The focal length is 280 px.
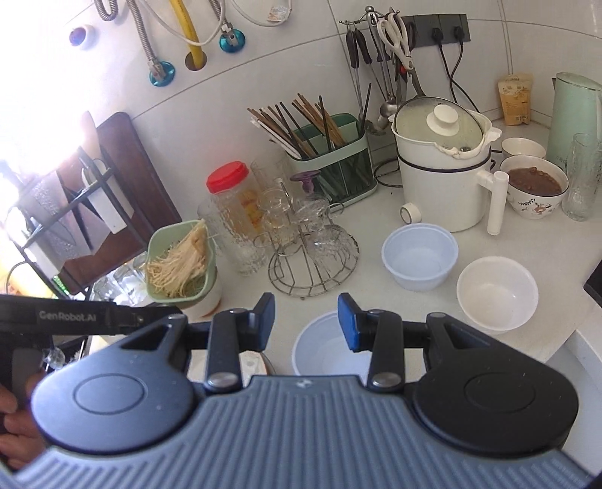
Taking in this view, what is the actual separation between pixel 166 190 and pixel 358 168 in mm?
407

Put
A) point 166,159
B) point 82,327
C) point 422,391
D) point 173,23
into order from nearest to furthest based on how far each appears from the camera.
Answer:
1. point 422,391
2. point 82,327
3. point 173,23
4. point 166,159

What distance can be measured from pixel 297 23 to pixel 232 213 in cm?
42.0

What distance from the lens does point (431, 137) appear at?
1.259ft

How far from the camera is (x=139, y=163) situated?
1.579 ft

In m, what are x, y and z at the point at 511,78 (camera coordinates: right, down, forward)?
(0.660, -0.485, 0.598)

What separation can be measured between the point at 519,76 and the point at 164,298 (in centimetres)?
112.7

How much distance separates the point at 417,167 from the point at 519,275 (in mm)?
224

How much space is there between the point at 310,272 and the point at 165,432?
1.455 ft

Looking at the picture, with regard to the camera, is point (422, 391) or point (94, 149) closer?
point (422, 391)

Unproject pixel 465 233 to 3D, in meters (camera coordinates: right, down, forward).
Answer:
(0.282, 0.004, 0.430)

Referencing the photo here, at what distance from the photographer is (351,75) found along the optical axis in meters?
0.553

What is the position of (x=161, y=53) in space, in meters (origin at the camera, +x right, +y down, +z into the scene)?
(-0.286, -0.352, 0.414)

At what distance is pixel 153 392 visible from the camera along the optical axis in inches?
1.80

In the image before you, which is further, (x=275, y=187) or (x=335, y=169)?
(x=335, y=169)

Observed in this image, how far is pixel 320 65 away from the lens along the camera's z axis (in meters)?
0.525

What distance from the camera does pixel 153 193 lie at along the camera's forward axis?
506mm

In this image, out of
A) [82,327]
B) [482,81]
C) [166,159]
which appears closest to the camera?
[82,327]

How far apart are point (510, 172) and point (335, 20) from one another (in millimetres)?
484

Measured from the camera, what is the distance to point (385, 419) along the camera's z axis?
42 millimetres

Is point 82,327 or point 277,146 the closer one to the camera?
point 82,327

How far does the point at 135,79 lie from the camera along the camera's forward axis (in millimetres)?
426

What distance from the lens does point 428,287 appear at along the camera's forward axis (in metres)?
0.361
